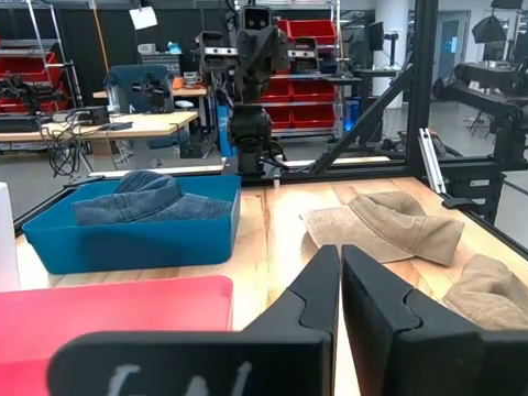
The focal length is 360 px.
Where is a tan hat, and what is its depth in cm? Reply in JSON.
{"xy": [384, 224], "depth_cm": 48.8}
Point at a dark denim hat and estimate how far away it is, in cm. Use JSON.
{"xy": [149, 198], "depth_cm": 48.9}
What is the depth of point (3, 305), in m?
0.309
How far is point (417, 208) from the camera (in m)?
0.575
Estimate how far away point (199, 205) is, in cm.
52.6
